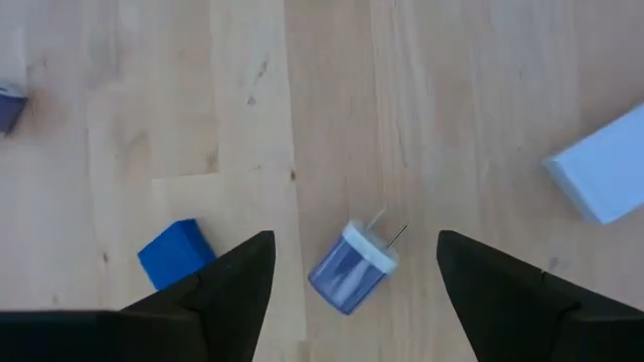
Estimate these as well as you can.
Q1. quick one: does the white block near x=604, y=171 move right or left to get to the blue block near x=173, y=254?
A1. left

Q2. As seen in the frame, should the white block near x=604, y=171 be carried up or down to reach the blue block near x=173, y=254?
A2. down

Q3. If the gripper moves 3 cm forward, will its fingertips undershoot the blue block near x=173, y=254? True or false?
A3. True

